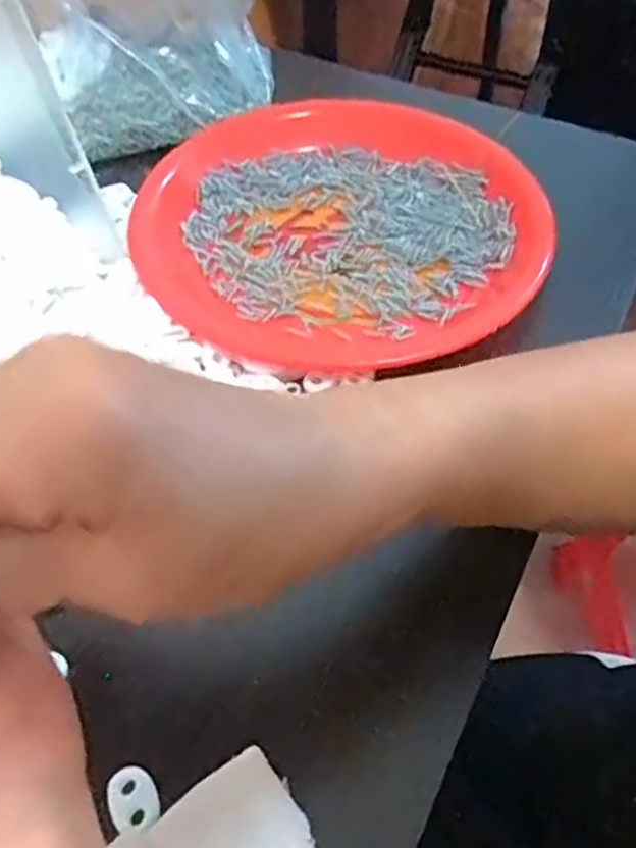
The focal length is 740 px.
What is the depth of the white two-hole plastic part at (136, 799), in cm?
24.9
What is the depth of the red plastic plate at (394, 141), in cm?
42.0
